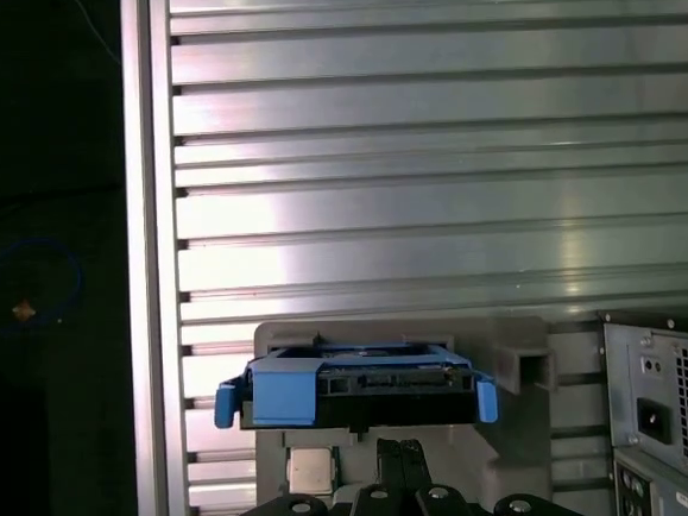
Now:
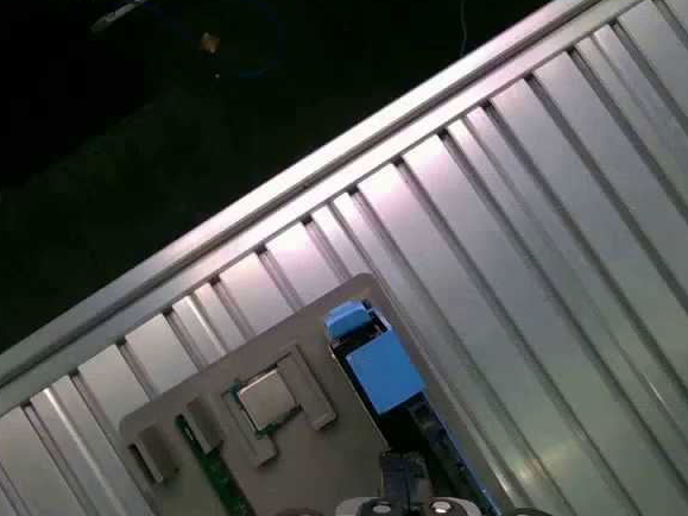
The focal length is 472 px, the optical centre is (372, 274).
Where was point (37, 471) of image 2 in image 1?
out of view
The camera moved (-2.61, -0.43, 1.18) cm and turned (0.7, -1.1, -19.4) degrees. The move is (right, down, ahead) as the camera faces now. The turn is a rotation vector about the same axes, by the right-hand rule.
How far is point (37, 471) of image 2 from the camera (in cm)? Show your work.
Same point in image 1: out of view, so can't triangulate
Depth by eye ≈ 33.1 cm
